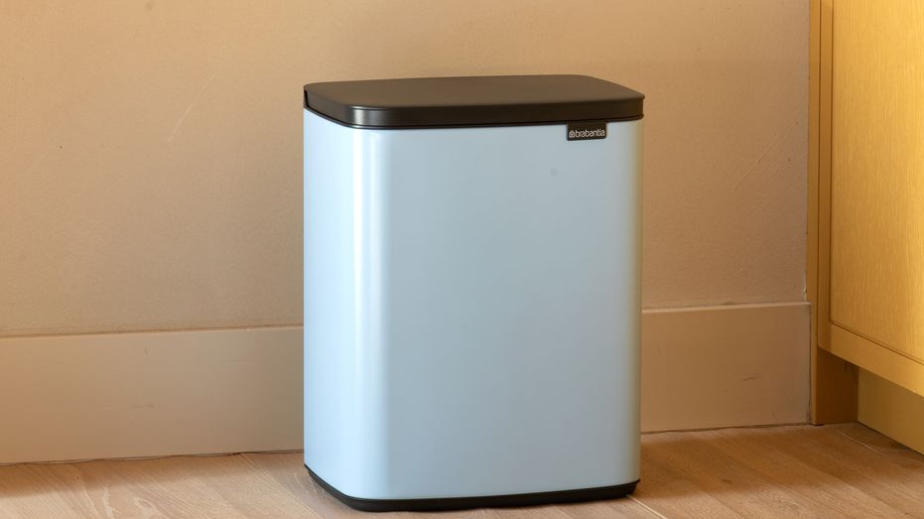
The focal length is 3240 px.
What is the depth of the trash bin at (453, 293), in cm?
285.3
